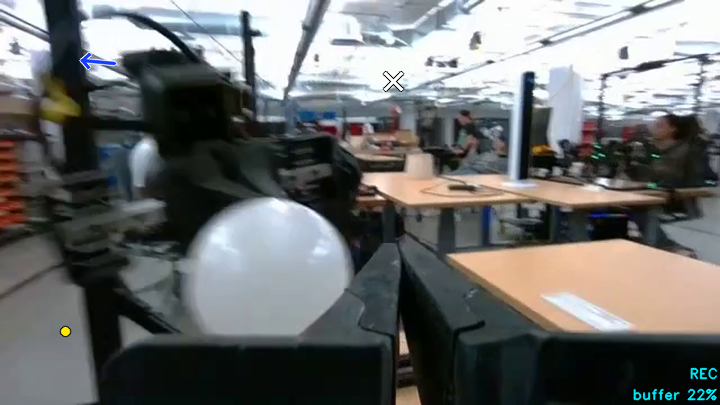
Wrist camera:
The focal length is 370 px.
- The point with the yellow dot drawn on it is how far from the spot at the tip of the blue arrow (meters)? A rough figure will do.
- 2.3 meters
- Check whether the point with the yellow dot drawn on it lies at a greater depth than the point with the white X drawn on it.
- no
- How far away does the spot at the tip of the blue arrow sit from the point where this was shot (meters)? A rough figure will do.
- 0.5 meters
